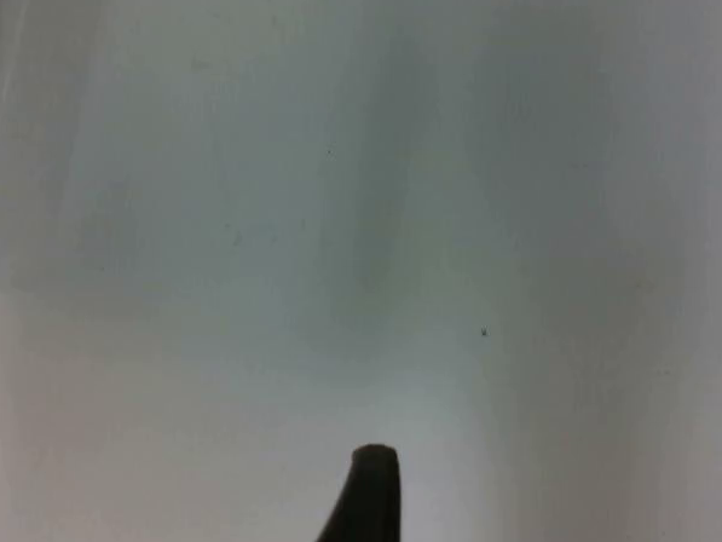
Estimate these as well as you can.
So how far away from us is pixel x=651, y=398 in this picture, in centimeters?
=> Looking through the camera, pixel x=651, y=398 is about 29.7 cm away.
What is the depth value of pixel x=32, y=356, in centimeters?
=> The distance between the lens and pixel x=32, y=356 is 32.8 cm.
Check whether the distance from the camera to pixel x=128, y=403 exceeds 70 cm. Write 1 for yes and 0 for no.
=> 0
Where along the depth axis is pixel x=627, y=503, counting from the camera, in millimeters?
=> From where the picture was taken, pixel x=627, y=503 is about 297 mm away.
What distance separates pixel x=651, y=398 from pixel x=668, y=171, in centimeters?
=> The 3D distance between pixel x=651, y=398 and pixel x=668, y=171 comes to 9.1 cm.
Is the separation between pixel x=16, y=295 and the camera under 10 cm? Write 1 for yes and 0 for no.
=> 0
